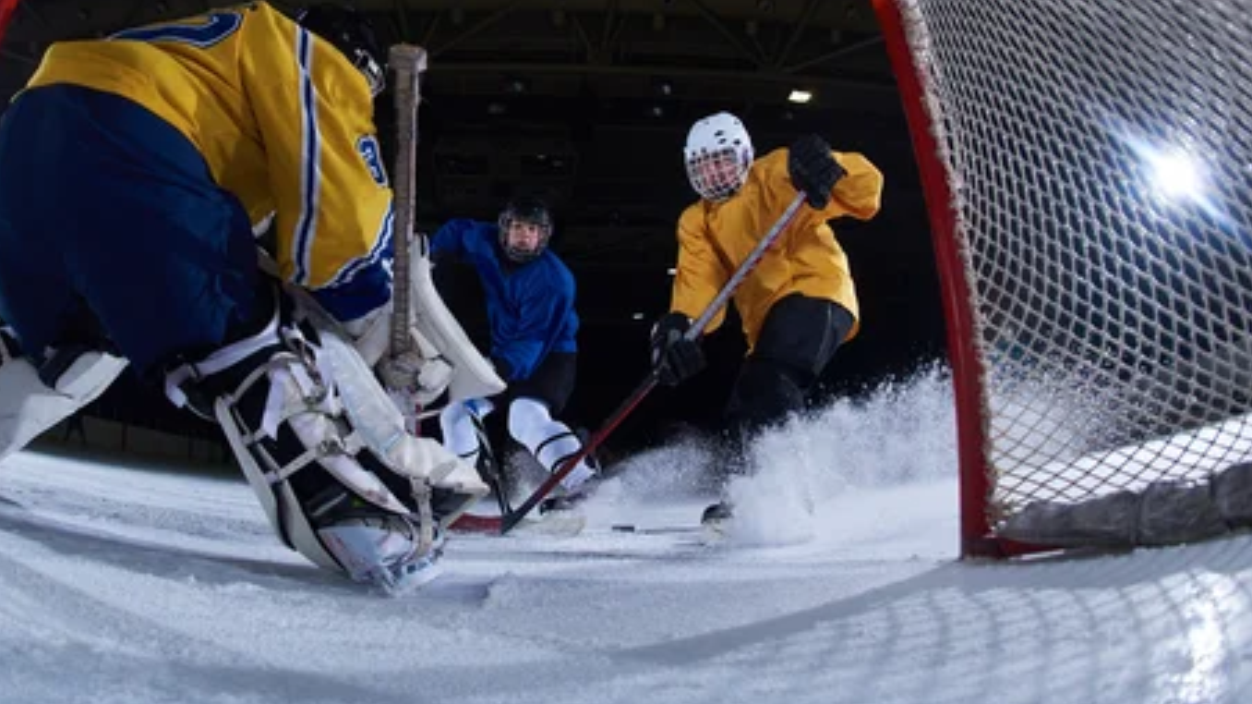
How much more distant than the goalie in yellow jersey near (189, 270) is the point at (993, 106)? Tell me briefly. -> Approximately 44 cm.
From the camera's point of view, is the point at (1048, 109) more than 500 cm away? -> no
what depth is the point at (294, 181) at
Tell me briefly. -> Maybe 255 cm.
